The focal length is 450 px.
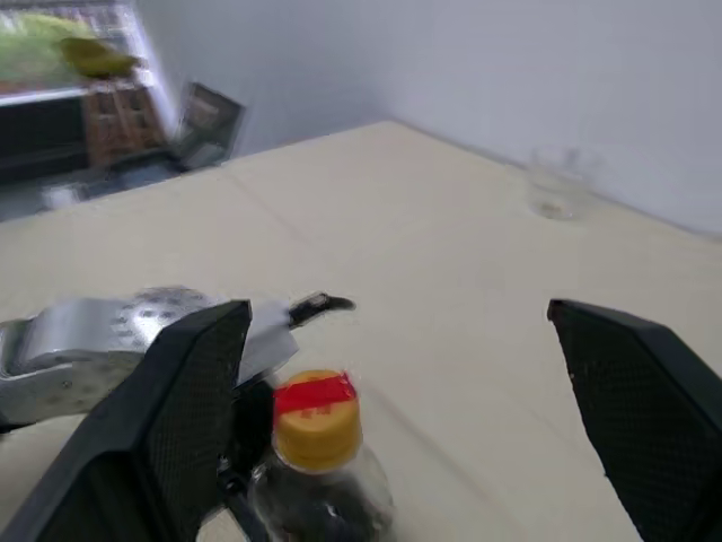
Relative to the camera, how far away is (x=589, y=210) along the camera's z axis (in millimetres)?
570

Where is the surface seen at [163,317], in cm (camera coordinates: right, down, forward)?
(-9.4, 2.3, 21.7)

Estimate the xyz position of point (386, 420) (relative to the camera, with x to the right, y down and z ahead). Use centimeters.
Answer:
(2.4, 11.3, 33.6)

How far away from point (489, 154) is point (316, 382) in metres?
0.640

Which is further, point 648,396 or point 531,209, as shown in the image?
point 531,209

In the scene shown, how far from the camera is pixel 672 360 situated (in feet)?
0.224

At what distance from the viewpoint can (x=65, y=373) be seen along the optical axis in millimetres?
210

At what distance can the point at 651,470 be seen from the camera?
6.9cm

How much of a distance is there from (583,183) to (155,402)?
1.913 feet

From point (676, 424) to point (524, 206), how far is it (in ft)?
1.847

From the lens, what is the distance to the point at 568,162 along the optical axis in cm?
56.2

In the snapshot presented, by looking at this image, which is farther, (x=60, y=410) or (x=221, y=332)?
(x=60, y=410)

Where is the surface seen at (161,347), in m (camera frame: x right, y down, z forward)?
(-0.031, 0.012, 0.072)

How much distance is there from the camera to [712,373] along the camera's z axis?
0.216 ft

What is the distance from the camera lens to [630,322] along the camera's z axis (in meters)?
0.078

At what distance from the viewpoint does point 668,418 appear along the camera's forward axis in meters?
0.066

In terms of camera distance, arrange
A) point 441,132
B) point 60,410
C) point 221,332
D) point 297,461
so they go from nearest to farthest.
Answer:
point 221,332
point 297,461
point 60,410
point 441,132

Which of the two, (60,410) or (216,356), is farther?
(60,410)

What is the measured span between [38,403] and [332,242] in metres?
0.362

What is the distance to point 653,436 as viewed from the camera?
0.225ft

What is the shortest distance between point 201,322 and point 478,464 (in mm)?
277

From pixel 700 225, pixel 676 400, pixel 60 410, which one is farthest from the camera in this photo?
pixel 700 225

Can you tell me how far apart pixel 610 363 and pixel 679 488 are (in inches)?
0.85
